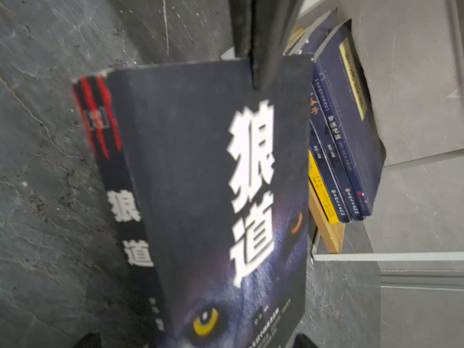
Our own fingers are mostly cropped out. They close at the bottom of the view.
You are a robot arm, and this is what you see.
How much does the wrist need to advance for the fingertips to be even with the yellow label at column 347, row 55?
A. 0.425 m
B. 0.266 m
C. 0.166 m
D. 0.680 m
B
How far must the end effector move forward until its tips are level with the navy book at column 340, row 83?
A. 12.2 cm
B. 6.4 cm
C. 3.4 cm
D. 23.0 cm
D
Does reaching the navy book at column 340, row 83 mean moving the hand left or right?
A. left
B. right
B
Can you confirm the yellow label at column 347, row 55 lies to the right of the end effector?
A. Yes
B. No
A
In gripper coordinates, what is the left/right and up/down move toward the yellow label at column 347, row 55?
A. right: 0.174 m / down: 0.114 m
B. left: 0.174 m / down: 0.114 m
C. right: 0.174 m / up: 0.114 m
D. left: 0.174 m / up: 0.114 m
C
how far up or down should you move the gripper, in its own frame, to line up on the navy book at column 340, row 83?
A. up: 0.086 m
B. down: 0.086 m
A
